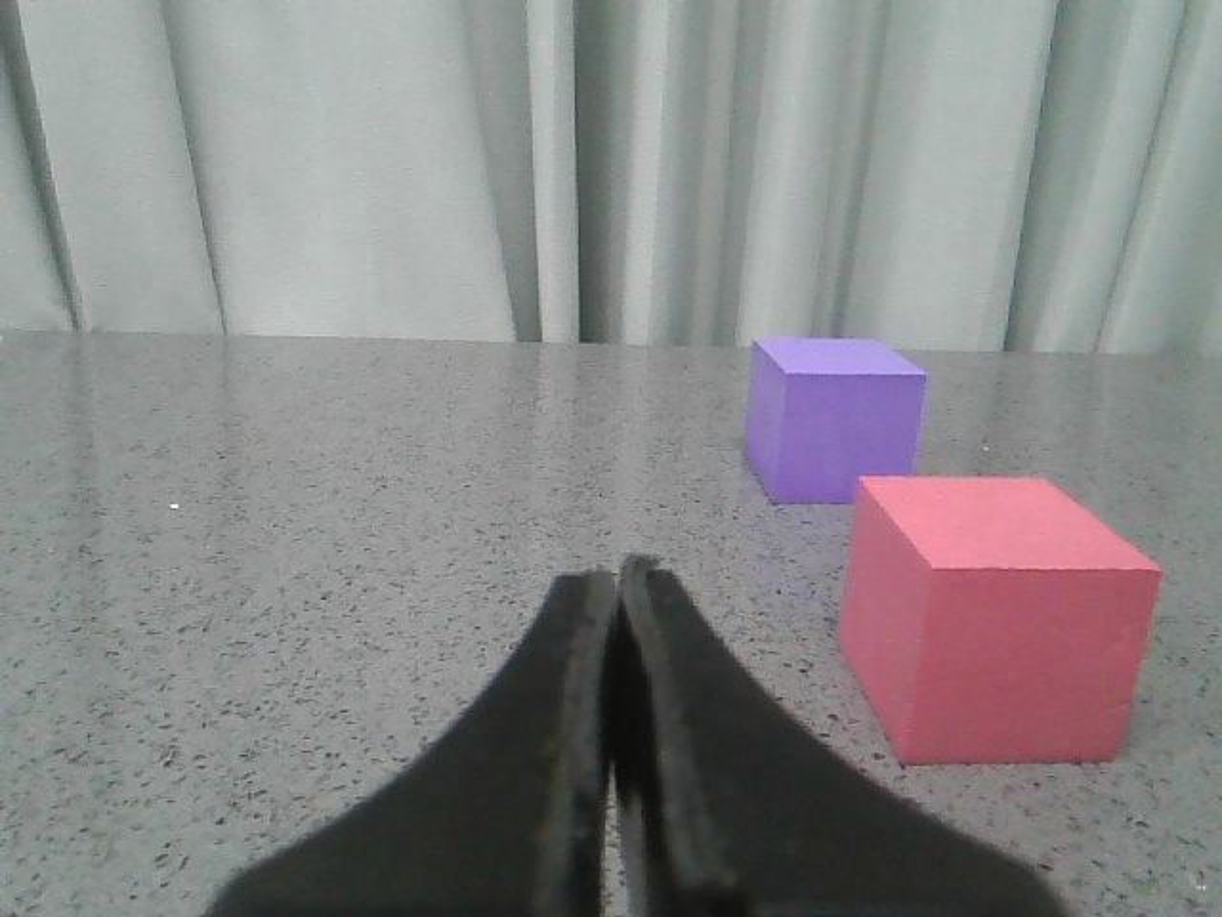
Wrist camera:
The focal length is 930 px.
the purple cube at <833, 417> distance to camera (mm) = 397
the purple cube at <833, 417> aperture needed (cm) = 7.9
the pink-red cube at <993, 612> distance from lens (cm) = 23.8
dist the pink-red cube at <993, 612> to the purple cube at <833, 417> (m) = 0.167
